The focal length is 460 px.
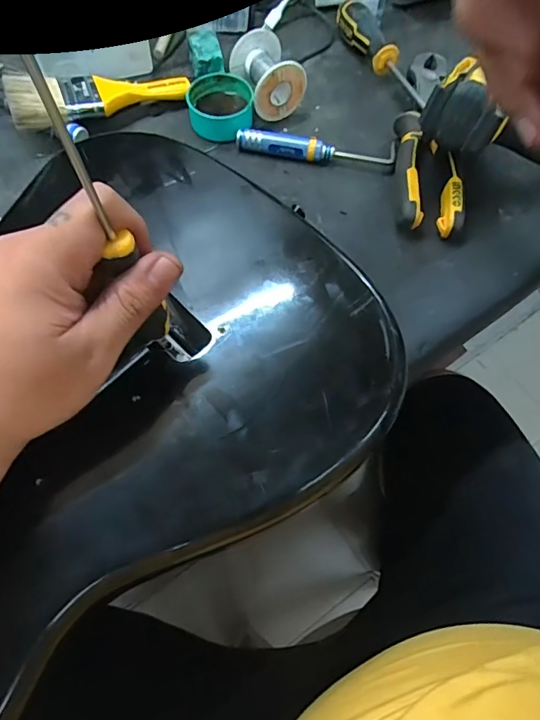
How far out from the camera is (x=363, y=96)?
0.462m

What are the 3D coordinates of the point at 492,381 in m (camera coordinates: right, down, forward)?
(0.576, 0.055, 1.188)

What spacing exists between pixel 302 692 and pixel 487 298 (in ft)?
1.416

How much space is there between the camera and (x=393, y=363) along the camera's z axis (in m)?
0.272

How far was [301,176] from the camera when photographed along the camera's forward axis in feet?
1.370

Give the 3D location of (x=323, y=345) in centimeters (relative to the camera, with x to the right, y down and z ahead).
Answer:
(3.2, -0.9, 27.9)

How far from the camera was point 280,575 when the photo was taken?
0.962 metres

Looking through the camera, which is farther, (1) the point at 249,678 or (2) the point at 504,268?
(1) the point at 249,678

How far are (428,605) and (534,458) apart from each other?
0.681 feet

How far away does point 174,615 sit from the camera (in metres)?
0.888

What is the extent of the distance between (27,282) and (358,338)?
0.593 ft

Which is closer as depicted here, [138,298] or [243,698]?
[138,298]

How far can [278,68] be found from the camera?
0.404 metres

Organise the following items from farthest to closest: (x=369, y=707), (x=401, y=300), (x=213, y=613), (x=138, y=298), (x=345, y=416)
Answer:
(x=213, y=613), (x=401, y=300), (x=369, y=707), (x=345, y=416), (x=138, y=298)

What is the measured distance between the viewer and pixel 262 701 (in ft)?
1.544

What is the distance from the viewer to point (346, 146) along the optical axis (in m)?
0.434

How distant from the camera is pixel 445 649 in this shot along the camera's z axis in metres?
0.330

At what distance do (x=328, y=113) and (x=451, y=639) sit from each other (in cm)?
47.5

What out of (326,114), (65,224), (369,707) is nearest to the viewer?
(65,224)

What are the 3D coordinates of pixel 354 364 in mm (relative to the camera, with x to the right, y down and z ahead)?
(51, 3, 274)

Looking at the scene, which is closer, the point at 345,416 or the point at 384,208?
the point at 345,416

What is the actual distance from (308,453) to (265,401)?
0.123 feet

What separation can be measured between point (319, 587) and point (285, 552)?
0.098 meters
